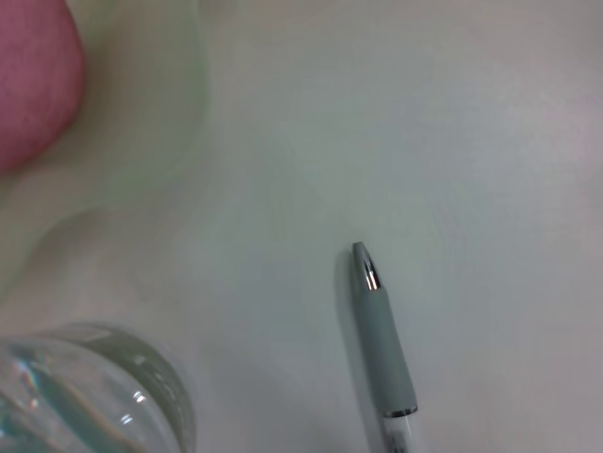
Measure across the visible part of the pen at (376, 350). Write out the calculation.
True span ≈ 1.2 cm
Opposite edges: (364, 354), (399, 345)
Apparent span = √((399 − 364)² + (354 − 345)²) = 36 px
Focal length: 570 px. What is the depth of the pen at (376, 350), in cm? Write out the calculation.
Distance = focal length × true span ÷ apparent span = 570 × 1.2 ÷ 36 = 19.0 cm
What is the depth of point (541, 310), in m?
0.198
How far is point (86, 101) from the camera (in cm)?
17.8
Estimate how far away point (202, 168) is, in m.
0.188
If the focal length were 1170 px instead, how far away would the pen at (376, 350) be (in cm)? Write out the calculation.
Distance = focal length × true span ÷ apparent span = 1170 × 1.2 ÷ 36 = 39.0 cm
